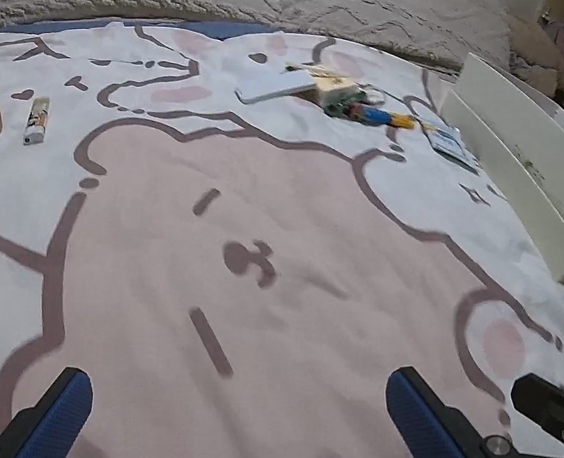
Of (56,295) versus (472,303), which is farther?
(472,303)

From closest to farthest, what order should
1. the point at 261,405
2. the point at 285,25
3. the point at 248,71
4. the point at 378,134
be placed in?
the point at 261,405 → the point at 378,134 → the point at 248,71 → the point at 285,25

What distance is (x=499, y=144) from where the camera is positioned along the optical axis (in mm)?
369

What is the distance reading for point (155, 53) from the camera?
390 mm

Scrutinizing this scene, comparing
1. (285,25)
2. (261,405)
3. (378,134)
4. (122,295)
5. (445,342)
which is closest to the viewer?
(261,405)

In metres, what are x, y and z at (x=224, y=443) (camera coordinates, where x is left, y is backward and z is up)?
(0.022, -0.123, -0.088)

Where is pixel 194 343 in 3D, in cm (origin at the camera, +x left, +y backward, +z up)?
(4.0, -15.4, -5.3)

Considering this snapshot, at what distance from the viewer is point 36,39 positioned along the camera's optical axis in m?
0.353

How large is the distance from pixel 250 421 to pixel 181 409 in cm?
3.0

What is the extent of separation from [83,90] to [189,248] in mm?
247

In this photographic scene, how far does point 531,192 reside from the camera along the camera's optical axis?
32.3 centimetres

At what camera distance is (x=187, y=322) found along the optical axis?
0.160 meters

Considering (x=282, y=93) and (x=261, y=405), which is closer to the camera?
(x=261, y=405)

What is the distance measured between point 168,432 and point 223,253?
0.104 m

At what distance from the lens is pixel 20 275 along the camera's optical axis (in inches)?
5.89

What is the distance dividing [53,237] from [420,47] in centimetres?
83.0

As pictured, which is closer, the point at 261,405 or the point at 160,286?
the point at 261,405

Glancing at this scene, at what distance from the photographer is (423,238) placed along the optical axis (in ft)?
0.820

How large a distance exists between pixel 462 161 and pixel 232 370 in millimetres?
357

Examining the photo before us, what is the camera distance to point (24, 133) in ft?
0.771

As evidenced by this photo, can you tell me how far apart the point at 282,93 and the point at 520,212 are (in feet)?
0.979

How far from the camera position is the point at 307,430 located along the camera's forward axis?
13.6cm

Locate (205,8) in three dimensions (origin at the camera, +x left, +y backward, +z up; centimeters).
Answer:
(12.8, -56.5, 42.6)
